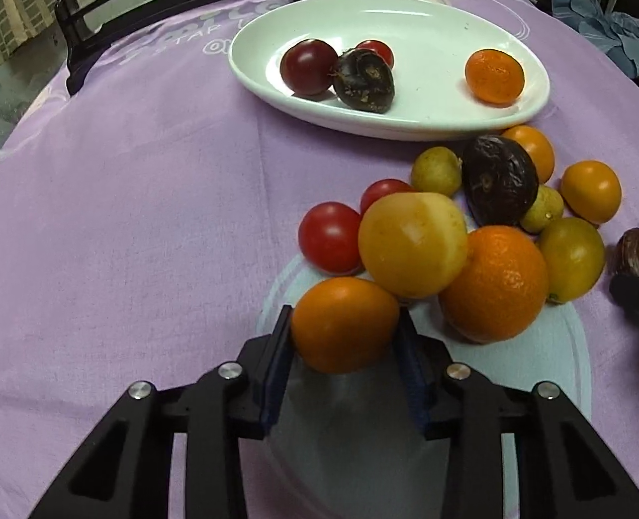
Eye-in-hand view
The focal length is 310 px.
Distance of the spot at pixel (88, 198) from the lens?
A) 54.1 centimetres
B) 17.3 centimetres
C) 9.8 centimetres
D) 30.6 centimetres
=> B) 17.3 centimetres
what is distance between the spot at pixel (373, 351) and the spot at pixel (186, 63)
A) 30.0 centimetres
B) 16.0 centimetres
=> A) 30.0 centimetres
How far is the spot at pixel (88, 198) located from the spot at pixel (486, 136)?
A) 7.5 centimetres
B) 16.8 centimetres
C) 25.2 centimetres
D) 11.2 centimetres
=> C) 25.2 centimetres
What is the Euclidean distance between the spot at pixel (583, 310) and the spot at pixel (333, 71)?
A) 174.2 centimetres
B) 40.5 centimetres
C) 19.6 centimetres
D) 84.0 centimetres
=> C) 19.6 centimetres
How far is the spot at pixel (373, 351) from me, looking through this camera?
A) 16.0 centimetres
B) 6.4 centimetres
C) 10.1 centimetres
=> C) 10.1 centimetres
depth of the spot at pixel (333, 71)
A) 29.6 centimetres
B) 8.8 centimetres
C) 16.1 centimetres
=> C) 16.1 centimetres
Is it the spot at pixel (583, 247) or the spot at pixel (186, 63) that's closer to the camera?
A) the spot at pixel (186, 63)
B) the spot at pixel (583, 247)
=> B) the spot at pixel (583, 247)
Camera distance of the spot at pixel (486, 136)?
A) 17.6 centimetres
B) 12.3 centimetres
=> B) 12.3 centimetres
